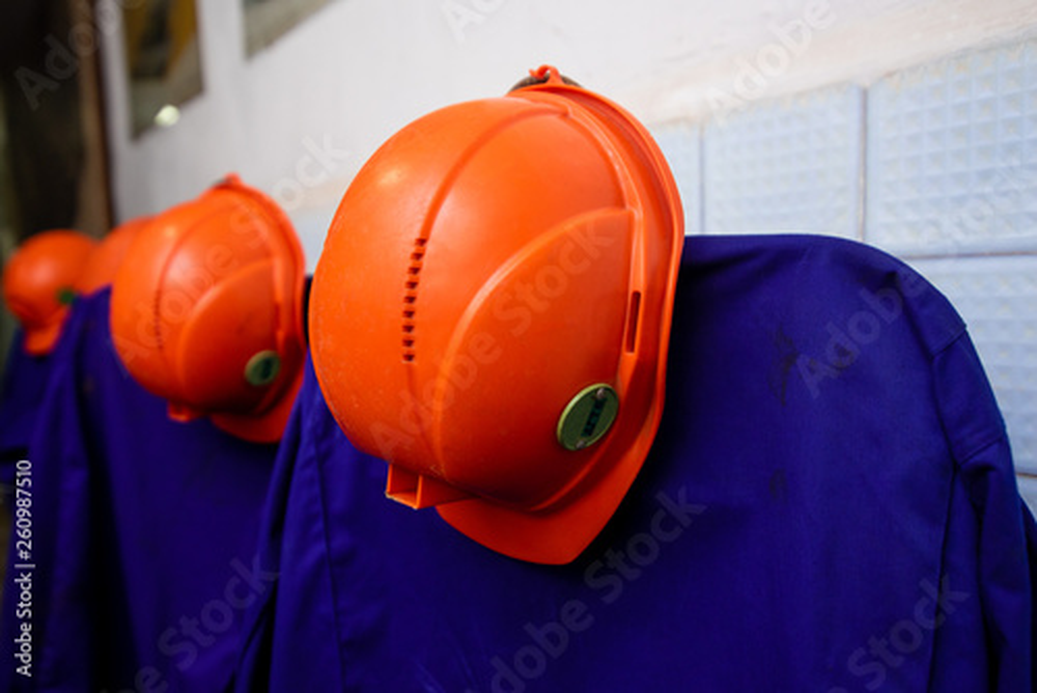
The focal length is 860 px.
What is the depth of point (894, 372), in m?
0.465
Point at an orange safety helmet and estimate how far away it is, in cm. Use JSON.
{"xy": [505, 312], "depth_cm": 46.0}
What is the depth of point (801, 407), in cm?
50.2
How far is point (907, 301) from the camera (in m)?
0.457
